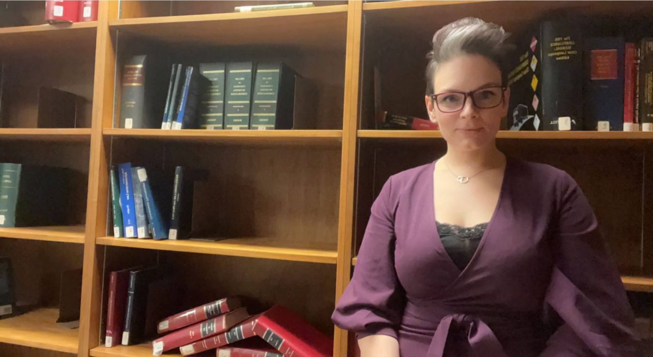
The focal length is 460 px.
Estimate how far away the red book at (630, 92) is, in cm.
110.5
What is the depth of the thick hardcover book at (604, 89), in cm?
111.3
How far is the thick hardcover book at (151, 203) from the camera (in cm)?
140.6
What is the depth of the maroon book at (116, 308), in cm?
142.4
